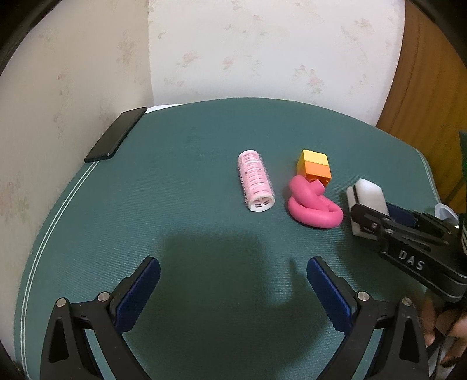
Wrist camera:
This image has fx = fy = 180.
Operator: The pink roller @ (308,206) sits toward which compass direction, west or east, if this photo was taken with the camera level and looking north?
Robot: east
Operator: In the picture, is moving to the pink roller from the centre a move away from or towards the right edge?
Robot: towards
